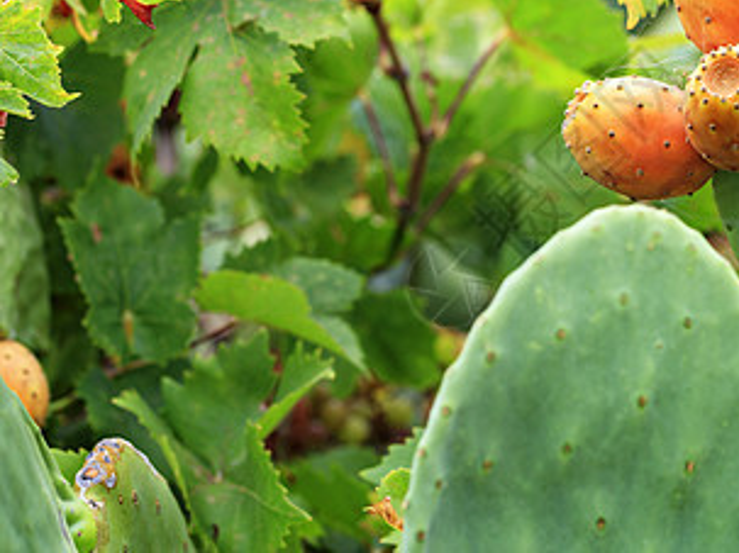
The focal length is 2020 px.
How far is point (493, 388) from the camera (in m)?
0.799
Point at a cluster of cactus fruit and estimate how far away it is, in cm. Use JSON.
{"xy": [715, 93], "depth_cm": 88.9}
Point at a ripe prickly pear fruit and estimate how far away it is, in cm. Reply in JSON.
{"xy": [632, 137], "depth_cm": 90.5}
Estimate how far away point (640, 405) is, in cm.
81.4
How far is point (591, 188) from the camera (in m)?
0.939
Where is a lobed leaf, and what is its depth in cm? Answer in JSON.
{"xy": [132, 271], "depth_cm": 114.7}
